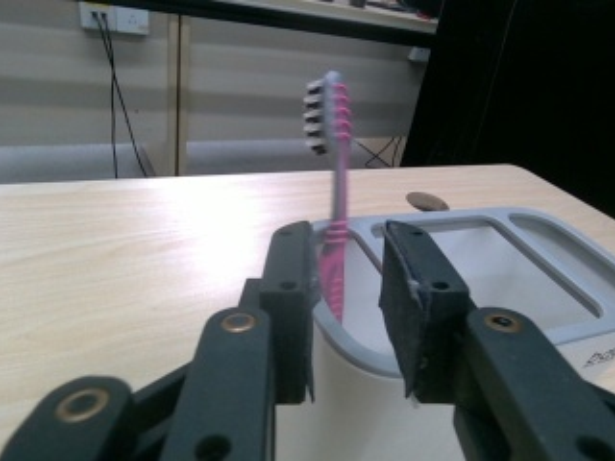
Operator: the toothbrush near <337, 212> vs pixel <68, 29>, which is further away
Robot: pixel <68, 29>
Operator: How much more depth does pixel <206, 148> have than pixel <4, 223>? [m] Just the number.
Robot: 1.257
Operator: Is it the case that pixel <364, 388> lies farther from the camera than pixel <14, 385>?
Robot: no
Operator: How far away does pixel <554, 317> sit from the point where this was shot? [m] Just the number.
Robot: 0.185
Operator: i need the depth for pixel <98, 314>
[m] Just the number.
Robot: 0.251
